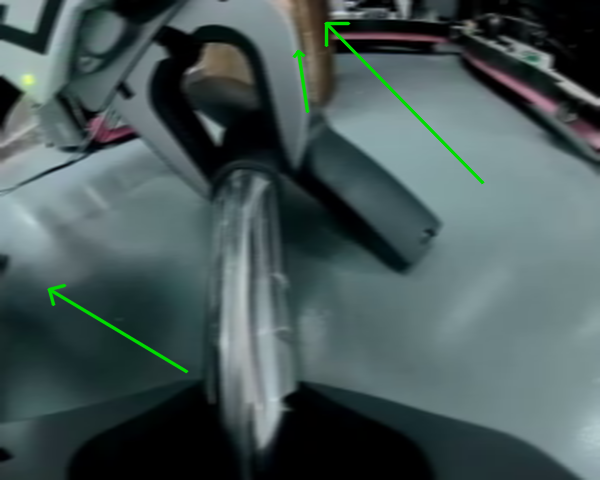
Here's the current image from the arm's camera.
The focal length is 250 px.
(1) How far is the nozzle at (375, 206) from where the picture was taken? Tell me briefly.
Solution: Somewhere near 16.6 cm.
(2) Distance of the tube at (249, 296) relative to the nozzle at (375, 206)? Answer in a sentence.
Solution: I get 11.6 cm.
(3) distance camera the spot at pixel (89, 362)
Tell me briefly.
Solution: Close to 14.1 cm.
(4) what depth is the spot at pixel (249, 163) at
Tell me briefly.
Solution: Maybe 13.0 cm.
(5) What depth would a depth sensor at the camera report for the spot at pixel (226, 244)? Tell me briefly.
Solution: Roughly 9.6 cm from the viewpoint.
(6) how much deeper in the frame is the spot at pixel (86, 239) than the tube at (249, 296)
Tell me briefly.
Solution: Estimated 15.7 cm.
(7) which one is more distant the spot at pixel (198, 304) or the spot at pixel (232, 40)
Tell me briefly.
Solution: The spot at pixel (198, 304), by depth.
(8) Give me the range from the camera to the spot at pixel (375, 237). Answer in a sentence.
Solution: I'd say 16.9 cm.
